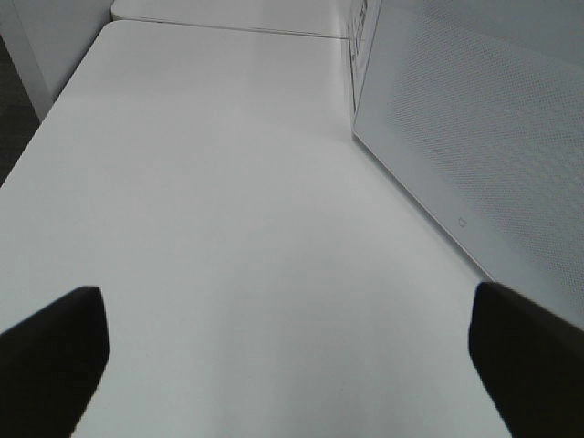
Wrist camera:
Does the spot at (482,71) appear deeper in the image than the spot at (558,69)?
Yes.
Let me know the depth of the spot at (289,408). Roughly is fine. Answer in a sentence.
It's roughly 0.33 m from the lens.
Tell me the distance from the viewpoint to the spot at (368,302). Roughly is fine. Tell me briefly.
About 0.40 m from the camera.
